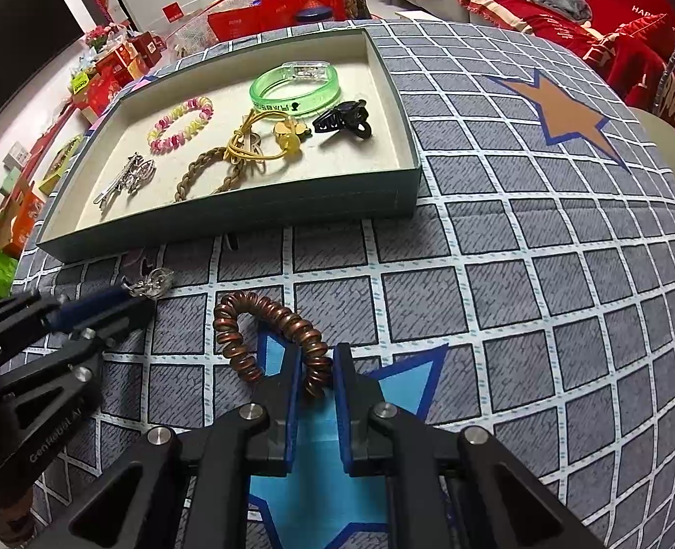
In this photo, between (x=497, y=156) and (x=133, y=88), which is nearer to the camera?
(x=497, y=156)

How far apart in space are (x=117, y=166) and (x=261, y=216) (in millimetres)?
207

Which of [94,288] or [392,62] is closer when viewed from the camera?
[94,288]

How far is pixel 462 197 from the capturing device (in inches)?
6.28

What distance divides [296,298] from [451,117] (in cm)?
17.4

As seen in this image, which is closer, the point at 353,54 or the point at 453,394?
the point at 453,394

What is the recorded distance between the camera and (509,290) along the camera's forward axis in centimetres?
13.4

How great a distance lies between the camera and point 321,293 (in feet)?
0.476

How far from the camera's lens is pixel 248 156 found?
0.553ft

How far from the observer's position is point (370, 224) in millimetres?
158

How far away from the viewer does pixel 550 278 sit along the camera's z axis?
133 millimetres

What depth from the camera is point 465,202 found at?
0.517 ft

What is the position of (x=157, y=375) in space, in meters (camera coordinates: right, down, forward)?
(-0.097, 0.055, 0.134)

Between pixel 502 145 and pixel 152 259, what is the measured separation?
9.91 inches

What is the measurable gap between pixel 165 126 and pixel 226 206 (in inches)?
6.89

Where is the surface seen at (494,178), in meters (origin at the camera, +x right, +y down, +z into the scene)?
(0.100, -0.060, 0.164)

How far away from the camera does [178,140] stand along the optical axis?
0.685 ft

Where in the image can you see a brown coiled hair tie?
[268, 331]

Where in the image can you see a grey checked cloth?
[542,263]
